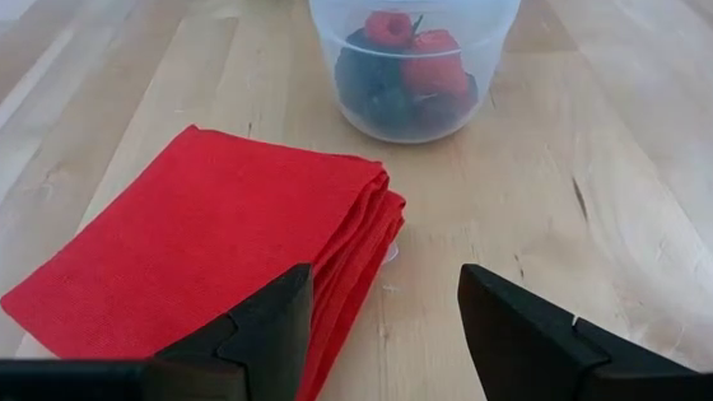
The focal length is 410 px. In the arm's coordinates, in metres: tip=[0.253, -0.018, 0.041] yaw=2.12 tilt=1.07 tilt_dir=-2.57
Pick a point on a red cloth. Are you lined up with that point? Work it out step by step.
Red cloth: at (241, 208)
Going straight down, the gripper lands at: (386, 362)
Gap right in the picture ≈ -0.052 m
Gap up in the picture ≈ 0.045 m
Picture right, in the arm's axes = (cos(yaw), sin(yaw)) = (cos(2.12), sin(2.12)) = (-0.522, 0.853)
Picture up, in the arm's axes = (-sin(yaw), cos(yaw)) = (-0.853, -0.522)
Move = gap right × picture right + gap up × picture up = -0.052 × (-0.522, 0.853) + 0.045 × (-0.853, -0.522) = (-0.011, -0.068) m
Goal = tip + move = (0.253, -0.018) + (-0.011, -0.068) = (0.242, -0.086) m
Distance to move = √((-0.011)² + (-0.068)²) = 0.069 m
Lined up (within 0.02 m)? 0.069 ≥ 0.02, so no
